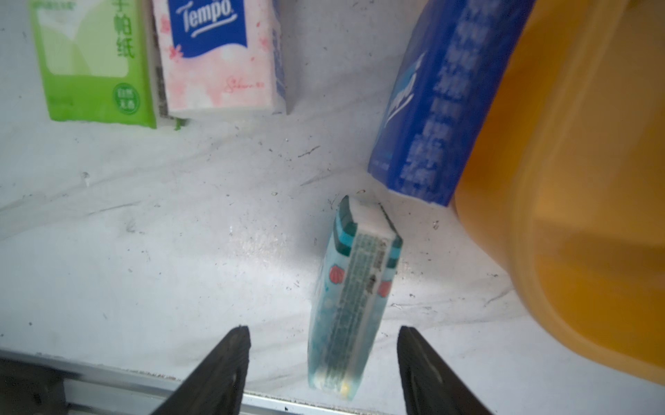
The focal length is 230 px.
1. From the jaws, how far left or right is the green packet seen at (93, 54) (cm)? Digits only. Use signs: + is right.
-10.4
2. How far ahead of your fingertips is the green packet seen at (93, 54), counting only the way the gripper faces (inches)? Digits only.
2.3
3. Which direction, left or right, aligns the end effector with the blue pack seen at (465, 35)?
right
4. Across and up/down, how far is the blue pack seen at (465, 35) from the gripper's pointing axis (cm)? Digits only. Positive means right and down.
(4.3, -10.0)
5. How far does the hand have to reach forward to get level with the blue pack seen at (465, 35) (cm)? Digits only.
2.5
